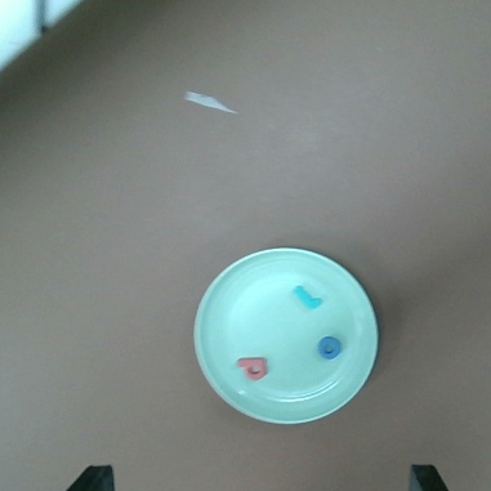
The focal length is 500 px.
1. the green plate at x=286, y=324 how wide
~19.8 centimetres
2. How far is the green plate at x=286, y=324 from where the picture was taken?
~55.9 centimetres
